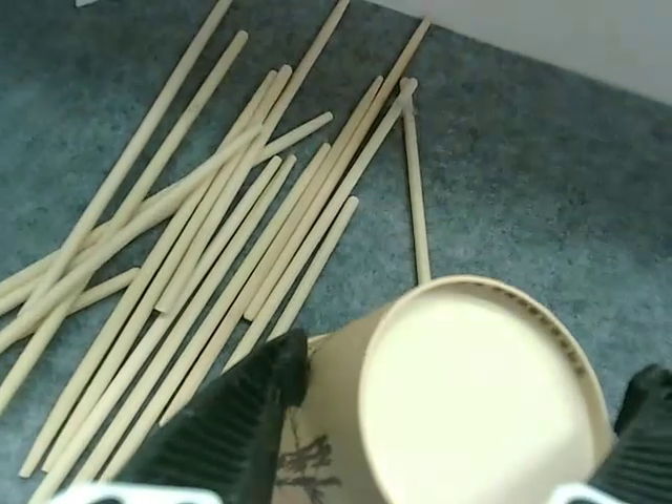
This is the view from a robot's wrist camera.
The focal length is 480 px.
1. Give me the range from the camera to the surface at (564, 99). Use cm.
It's 24.4 cm away.
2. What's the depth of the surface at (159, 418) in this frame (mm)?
Roughly 181 mm.
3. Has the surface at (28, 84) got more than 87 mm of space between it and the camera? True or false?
True
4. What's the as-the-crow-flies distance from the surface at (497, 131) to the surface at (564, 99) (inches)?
1.7 in
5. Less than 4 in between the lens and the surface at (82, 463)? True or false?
False
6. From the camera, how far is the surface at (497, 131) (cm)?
Around 23.4 cm.
